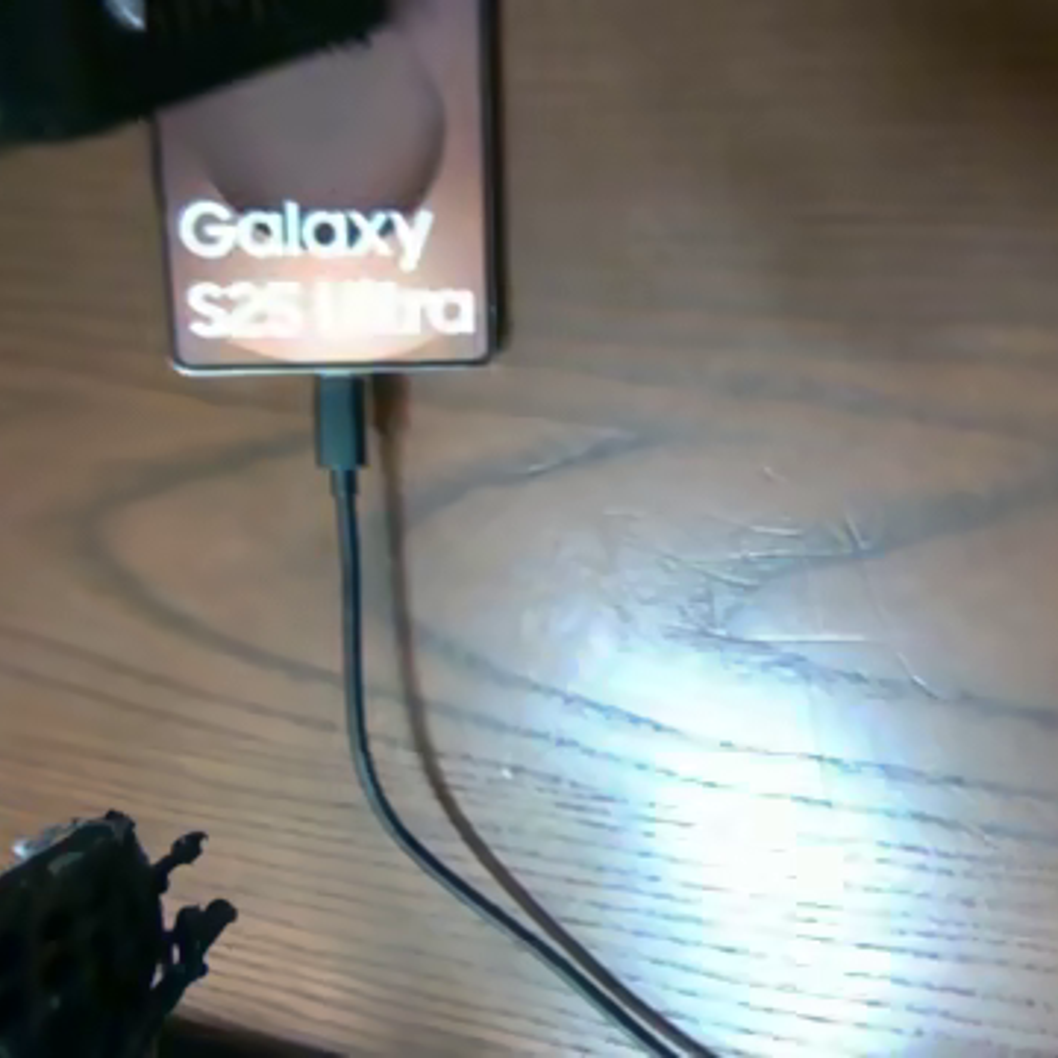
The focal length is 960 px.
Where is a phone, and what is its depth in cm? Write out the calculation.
Pixel: (330, 160)
Endpoints: (160, 188), (495, 184)
Span in pixels = sqrt((495 - 160)**2 + (188 - 184)**2) = 335 px
Actual span ~ 8.0 cm
Depth = focal length * actual span / span in pixels = 960 * 8.0 / 335 = 22.9 cm
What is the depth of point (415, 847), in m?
0.28
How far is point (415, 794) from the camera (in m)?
0.27
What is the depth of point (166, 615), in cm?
28.7
